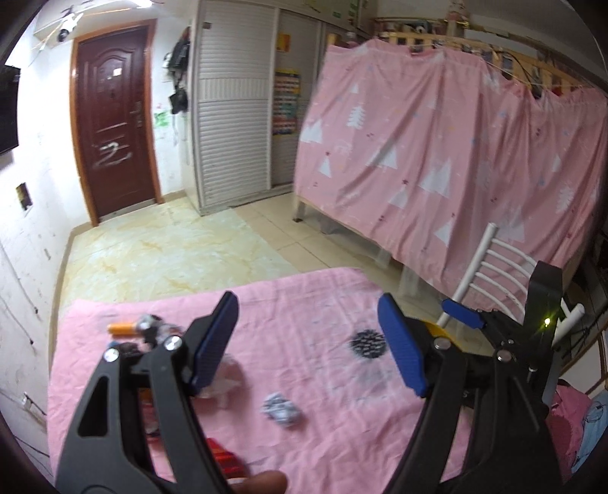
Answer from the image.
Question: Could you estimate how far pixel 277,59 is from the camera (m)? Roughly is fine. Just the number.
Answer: 1.71

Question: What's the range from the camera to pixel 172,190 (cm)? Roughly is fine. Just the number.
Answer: 226

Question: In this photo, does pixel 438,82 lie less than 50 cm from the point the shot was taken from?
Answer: no

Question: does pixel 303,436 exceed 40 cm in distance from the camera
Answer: no

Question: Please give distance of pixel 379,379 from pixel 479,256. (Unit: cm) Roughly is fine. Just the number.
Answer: 46

